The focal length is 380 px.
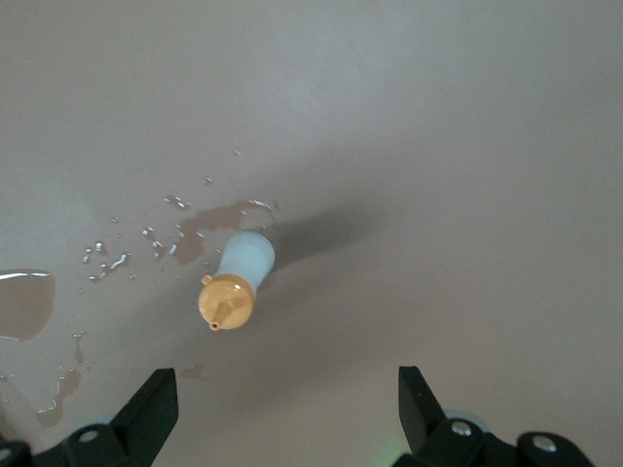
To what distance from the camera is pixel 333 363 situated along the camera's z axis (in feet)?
1.882

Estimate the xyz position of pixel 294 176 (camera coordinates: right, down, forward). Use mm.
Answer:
(-25, -77, 498)

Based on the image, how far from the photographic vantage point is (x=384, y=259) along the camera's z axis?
1.737 feet

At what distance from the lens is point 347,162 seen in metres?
0.493

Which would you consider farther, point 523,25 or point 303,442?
point 303,442

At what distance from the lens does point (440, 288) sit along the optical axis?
542mm

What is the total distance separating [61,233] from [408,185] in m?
0.479

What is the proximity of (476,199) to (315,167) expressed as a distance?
0.221 metres

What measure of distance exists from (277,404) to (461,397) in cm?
29.2

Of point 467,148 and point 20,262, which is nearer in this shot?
point 467,148

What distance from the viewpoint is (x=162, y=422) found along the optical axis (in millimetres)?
135

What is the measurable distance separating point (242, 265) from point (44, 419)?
1.559ft

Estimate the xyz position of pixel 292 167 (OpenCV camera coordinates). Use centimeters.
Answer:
(-2.8, -8.8, 49.4)

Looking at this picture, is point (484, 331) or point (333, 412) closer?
point (484, 331)

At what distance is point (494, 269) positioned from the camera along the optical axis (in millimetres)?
535

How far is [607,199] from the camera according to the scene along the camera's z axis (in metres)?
0.509

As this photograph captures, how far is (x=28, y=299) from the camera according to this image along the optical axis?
54.1cm

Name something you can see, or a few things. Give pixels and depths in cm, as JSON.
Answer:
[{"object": "bottle", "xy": [238, 282], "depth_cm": 37.3}]
